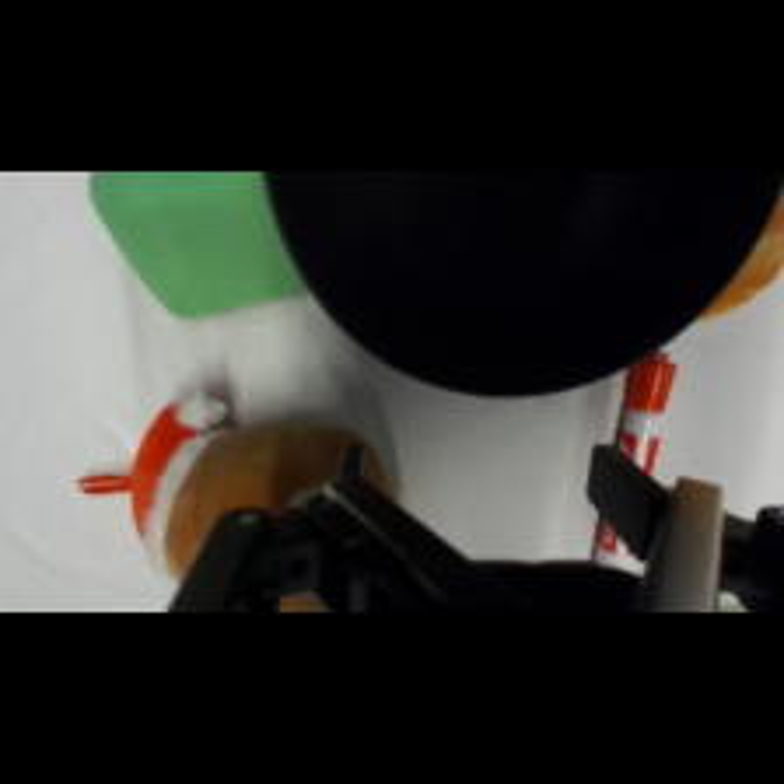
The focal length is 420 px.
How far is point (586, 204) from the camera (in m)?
0.203
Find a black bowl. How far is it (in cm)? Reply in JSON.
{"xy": [505, 285], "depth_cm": 21.0}
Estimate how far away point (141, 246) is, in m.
0.177
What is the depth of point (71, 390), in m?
0.226
